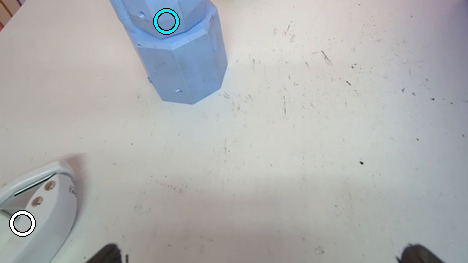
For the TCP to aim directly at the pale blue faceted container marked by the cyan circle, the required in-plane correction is 53 millimeters left and 49 millimeters up.
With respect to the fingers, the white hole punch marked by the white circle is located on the left.
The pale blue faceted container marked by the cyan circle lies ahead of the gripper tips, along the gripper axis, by 103 millimeters.
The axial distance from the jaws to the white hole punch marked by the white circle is 44 millimeters.
